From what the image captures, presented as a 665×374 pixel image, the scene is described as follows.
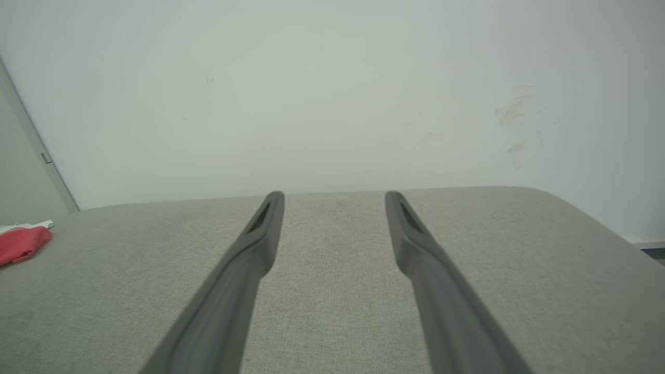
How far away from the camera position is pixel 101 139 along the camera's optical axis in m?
0.748

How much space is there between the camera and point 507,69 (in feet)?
1.846

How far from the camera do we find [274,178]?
2.409ft

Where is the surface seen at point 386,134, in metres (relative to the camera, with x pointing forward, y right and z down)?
(0.650, 0.141, -0.131)

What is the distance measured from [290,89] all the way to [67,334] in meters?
0.584

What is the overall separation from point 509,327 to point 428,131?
19.62 inches

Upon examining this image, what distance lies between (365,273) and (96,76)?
889 mm

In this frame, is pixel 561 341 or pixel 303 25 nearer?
pixel 561 341

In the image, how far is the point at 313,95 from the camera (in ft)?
2.075

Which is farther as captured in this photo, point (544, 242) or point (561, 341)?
point (544, 242)

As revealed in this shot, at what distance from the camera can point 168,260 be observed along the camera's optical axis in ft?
1.159

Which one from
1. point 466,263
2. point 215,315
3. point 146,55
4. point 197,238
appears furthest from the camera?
point 146,55

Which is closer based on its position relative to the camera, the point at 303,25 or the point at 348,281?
the point at 348,281

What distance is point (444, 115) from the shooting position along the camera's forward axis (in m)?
0.617

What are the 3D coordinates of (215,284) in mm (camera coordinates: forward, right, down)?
(68, -31, 27)

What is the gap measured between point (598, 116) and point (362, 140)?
573 mm

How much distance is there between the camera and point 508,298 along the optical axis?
9.87 inches

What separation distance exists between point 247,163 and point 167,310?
497 mm

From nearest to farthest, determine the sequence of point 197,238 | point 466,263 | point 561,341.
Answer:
1. point 561,341
2. point 466,263
3. point 197,238

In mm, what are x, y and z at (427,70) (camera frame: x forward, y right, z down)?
(583, 223, -266)

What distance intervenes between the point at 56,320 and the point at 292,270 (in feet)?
0.925

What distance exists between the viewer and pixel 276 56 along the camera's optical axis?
0.607 m

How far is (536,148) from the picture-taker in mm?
622
